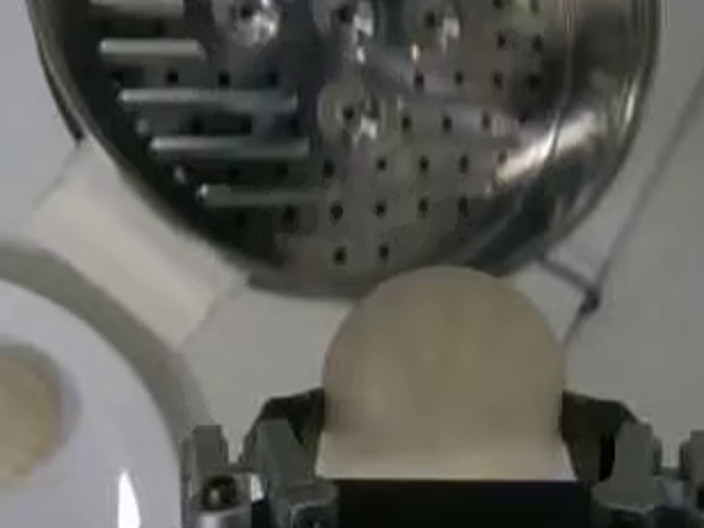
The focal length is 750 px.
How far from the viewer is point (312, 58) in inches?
15.48

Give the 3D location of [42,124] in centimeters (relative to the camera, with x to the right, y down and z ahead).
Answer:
(-19.5, -8.9, 48.5)

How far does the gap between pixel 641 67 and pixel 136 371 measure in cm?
36.0

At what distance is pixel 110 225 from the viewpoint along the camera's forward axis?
1.634 feet

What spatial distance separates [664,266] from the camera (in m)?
0.58

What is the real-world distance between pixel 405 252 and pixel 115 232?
0.20 metres

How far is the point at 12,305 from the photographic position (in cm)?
45.8

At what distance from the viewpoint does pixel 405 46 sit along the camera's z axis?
1.335ft

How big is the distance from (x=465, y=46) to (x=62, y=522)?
1.242 feet

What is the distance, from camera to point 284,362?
53.7 centimetres

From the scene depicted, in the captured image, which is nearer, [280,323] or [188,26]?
[188,26]

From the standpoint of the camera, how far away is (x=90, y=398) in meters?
0.47

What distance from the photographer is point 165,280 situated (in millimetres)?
510

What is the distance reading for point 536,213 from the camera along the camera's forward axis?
1.289ft

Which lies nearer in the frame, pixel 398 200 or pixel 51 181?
pixel 398 200

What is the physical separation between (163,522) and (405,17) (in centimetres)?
35.3

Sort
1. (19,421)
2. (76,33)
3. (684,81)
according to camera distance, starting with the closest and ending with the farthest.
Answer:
(76,33)
(19,421)
(684,81)

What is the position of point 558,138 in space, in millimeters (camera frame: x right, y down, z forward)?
(118, -71, 414)

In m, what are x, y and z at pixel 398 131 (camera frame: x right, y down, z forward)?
(0.026, -0.073, 0.408)

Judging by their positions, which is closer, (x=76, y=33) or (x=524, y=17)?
(x=76, y=33)

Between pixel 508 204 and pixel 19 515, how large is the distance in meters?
0.35

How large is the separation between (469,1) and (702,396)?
1.181 feet

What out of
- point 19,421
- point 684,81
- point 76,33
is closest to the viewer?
point 76,33
